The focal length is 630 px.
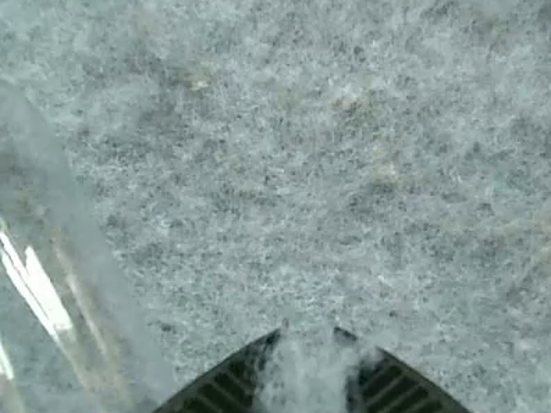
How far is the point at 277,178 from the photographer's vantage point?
5.51 inches

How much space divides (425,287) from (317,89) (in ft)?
0.163

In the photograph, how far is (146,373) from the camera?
0.137m

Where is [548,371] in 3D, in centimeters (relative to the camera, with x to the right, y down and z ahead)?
(5.8, 3.5, 12.6)

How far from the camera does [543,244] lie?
131 mm

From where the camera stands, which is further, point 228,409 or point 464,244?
point 464,244

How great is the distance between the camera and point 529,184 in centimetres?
13.3

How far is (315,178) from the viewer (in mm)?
139

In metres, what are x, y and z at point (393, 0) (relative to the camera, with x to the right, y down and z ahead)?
(0.026, -0.046, 0.143)

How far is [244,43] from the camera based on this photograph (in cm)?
14.6

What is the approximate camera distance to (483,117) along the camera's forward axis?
137mm

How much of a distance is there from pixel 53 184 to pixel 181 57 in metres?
0.040

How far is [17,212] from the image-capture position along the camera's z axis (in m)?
0.145

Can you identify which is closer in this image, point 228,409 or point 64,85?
point 228,409

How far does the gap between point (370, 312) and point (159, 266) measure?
0.156ft

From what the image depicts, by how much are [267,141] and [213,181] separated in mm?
15

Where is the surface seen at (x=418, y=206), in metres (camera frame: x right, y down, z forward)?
(0.031, 0.000, 0.135)

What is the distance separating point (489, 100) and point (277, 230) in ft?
0.179

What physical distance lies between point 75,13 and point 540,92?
0.106 m

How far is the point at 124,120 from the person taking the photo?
14.6 centimetres
